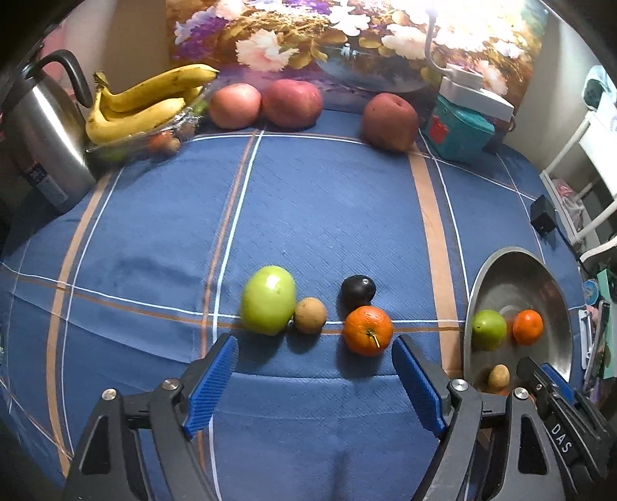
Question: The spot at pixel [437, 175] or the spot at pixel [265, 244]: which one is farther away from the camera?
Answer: the spot at pixel [437, 175]

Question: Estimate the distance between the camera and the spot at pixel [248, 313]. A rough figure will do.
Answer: 6 inches

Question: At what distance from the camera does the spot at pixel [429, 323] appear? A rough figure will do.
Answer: 7 inches

